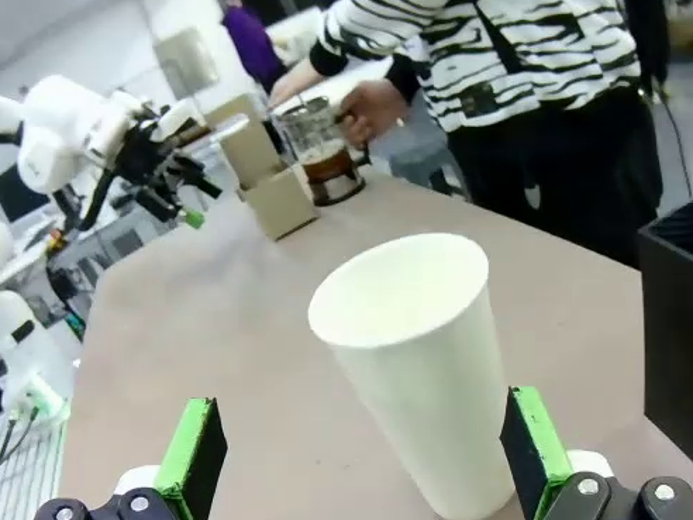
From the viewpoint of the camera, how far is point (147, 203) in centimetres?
68.9

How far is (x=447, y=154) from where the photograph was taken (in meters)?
2.461

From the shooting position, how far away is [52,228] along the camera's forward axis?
2.616m

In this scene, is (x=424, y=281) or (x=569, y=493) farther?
(x=424, y=281)

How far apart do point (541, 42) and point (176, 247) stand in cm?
77.6

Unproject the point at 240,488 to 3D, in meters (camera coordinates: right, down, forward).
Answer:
(-0.085, 0.182, 0.376)

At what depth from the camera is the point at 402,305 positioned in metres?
0.264

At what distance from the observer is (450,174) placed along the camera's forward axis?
2.631 meters

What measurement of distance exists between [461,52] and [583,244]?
28.9 centimetres

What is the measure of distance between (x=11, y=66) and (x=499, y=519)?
6888 millimetres

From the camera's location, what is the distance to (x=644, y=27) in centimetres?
273.7

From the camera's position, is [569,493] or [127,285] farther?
[127,285]

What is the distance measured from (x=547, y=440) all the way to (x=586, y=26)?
56.1cm

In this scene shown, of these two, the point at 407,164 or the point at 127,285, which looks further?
the point at 407,164

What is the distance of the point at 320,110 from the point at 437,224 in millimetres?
297

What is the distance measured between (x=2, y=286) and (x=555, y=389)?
2493 mm

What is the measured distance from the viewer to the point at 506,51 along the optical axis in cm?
55.3

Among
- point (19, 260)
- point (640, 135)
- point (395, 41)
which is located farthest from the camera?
point (19, 260)

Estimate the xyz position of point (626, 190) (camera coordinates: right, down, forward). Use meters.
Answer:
(0.348, -0.087, 0.569)

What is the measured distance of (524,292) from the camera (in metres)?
0.453

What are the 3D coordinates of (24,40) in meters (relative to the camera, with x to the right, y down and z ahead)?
(-3.784, -2.640, 4.827)

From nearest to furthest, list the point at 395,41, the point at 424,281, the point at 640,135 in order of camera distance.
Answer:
the point at 424,281, the point at 640,135, the point at 395,41

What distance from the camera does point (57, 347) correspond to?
89.9 cm
